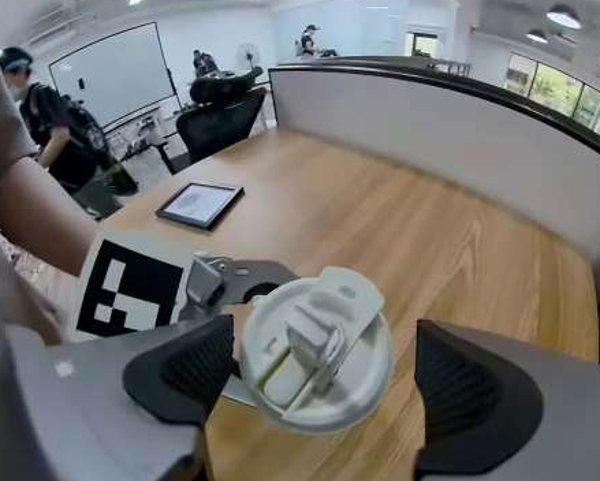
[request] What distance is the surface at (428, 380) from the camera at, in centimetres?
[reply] It's roughly 6.8 centimetres from the lens.
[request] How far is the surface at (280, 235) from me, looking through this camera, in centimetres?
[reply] Its depth is about 42.4 centimetres.
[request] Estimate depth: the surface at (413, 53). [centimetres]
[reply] It's roughly 303.2 centimetres from the lens.
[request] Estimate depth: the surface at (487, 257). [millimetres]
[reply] The depth is 316 millimetres.
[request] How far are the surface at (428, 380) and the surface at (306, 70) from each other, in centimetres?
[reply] Roughly 82.9 centimetres in a straight line.
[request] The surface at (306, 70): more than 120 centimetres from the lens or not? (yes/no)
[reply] No
